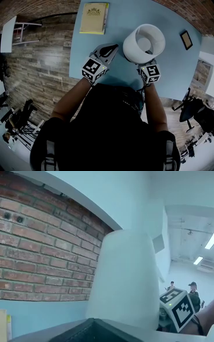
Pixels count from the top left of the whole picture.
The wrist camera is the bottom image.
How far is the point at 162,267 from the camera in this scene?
2538 mm

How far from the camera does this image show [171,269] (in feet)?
14.846

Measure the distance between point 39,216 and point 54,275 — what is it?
0.363 m

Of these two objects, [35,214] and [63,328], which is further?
[35,214]

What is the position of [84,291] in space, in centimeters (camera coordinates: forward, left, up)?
(66.2, 18.6, -28.2)

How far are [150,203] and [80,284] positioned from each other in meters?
1.326

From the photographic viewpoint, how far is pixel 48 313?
378mm

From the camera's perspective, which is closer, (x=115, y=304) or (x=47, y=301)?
(x=115, y=304)

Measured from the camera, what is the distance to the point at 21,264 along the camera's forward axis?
13.11 inches

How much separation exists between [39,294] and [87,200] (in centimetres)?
63.2

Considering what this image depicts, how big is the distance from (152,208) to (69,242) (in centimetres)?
112.6

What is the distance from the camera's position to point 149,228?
102.5 centimetres

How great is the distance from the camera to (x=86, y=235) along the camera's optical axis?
25.40 inches

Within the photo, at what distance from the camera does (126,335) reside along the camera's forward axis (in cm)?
5.4

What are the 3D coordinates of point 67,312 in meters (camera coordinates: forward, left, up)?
(0.484, 0.266, -0.383)

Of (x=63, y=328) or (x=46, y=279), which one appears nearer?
(x=63, y=328)

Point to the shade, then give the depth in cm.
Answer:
(125,279), 11.8 cm

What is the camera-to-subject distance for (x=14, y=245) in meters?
0.305
